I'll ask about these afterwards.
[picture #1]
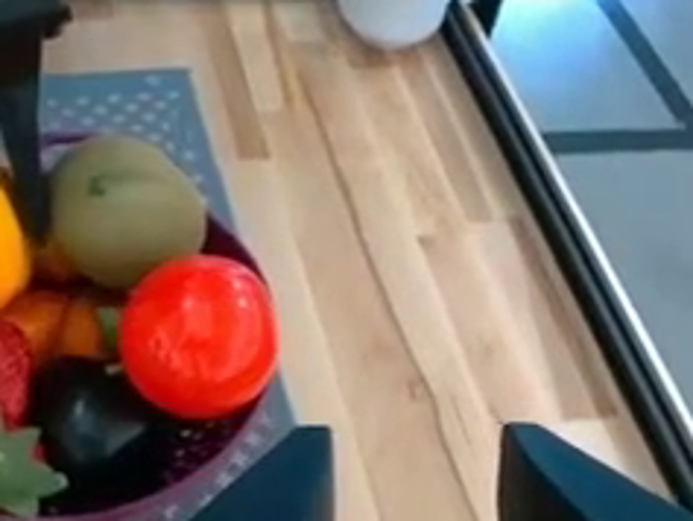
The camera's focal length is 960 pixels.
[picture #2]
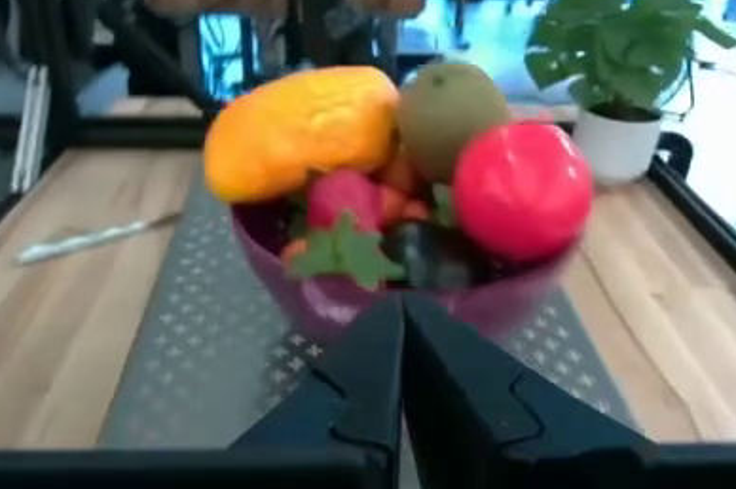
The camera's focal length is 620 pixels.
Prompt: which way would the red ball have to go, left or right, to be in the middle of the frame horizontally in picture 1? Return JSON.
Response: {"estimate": "right"}

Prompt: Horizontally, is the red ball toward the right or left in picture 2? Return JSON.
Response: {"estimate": "right"}

